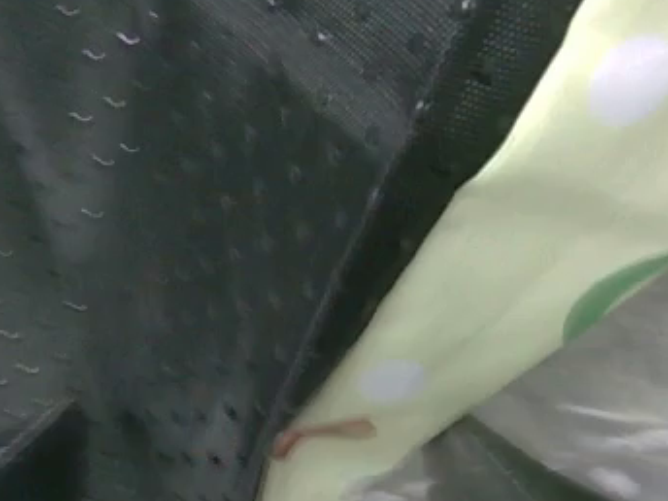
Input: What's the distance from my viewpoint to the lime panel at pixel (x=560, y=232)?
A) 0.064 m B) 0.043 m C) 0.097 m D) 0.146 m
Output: C) 0.097 m
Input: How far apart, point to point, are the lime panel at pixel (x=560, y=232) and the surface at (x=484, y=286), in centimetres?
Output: 1.2 cm.
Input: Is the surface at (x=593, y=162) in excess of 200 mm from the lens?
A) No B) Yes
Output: A) No
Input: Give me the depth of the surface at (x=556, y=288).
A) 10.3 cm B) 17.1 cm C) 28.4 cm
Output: A) 10.3 cm
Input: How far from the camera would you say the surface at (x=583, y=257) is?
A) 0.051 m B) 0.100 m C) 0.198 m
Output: B) 0.100 m
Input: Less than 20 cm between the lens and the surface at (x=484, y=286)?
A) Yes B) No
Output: A) Yes
